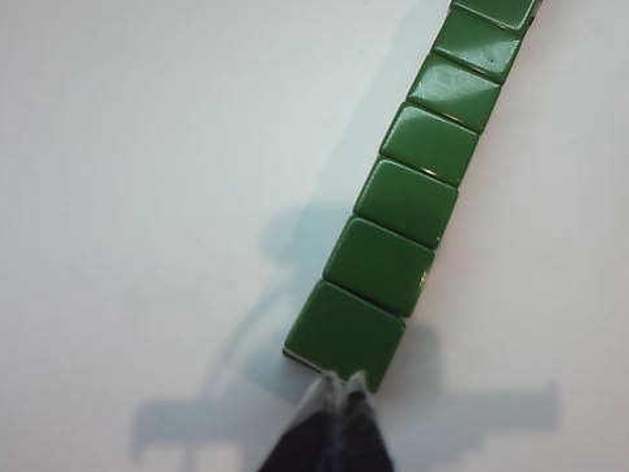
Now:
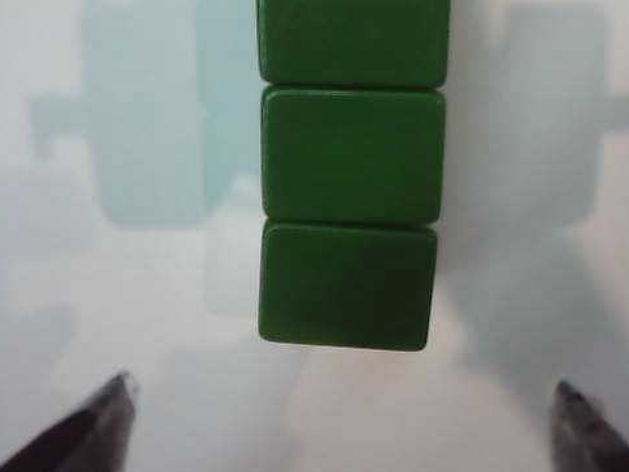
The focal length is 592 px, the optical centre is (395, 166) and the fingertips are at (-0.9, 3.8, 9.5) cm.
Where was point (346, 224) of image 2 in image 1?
[360, 297]
